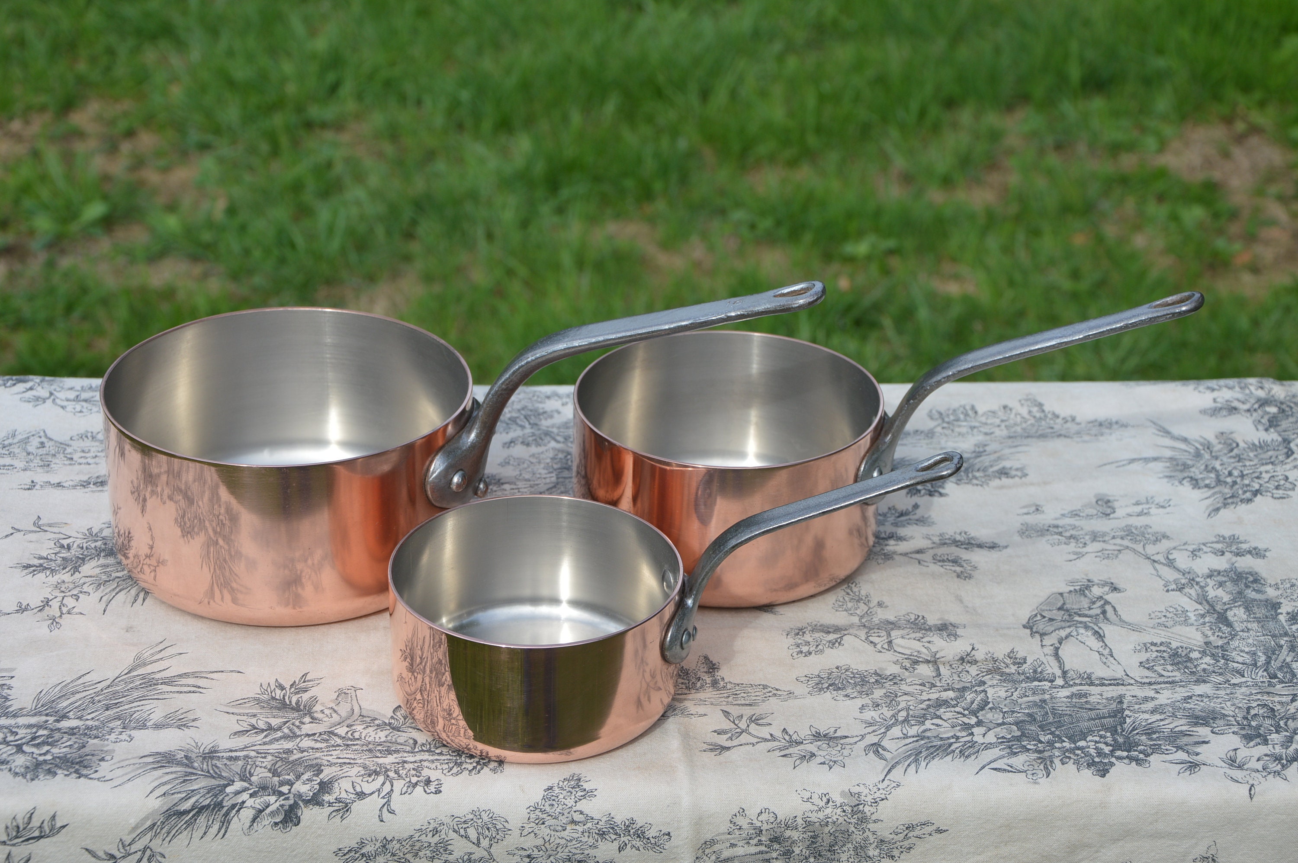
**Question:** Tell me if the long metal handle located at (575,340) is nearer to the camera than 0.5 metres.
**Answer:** No

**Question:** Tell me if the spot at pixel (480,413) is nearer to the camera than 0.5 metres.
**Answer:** No

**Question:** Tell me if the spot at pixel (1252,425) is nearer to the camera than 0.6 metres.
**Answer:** No

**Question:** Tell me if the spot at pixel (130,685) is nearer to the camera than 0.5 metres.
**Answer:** No

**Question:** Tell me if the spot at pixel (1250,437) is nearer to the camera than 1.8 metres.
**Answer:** Yes

